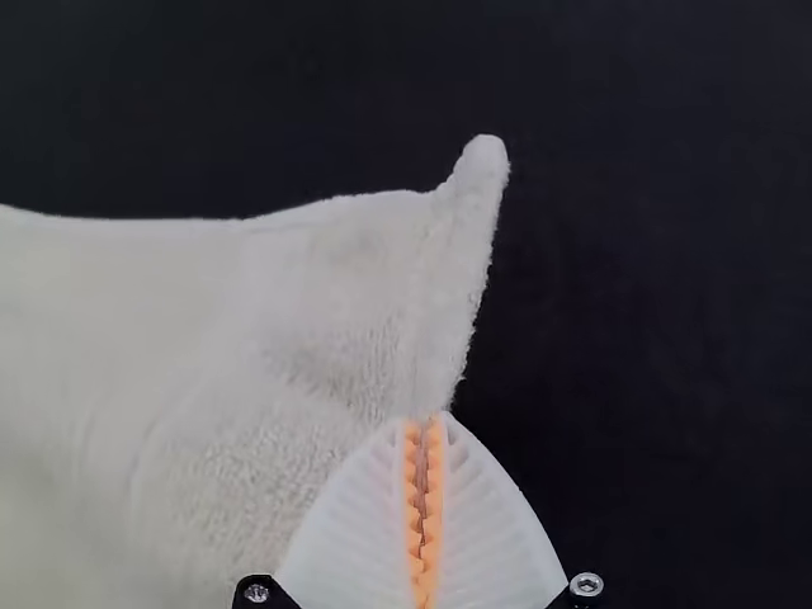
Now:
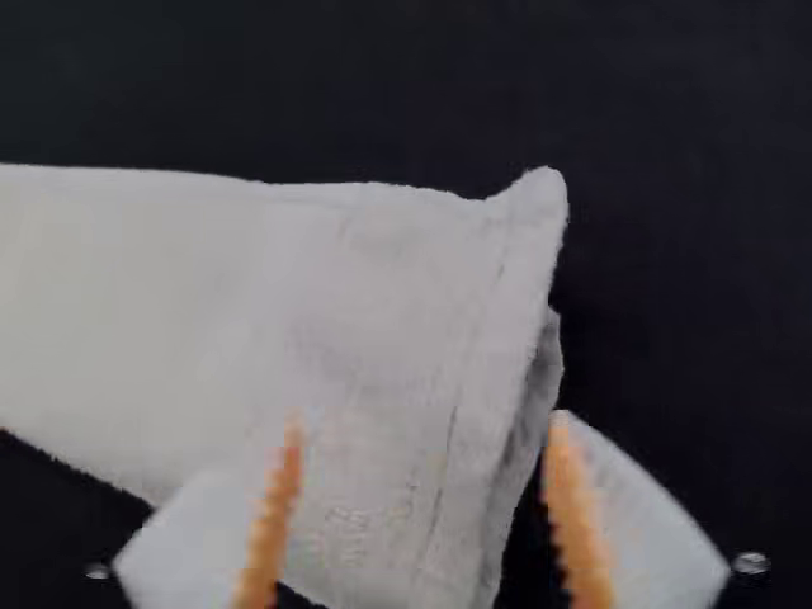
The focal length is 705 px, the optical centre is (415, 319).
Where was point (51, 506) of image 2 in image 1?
out of view
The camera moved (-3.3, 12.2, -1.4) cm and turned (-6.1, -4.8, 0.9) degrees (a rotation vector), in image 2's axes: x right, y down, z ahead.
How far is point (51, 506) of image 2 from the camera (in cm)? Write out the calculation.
Same point in image 1: out of view, so can't triangulate
Estimated depth ≈ 20.7 cm
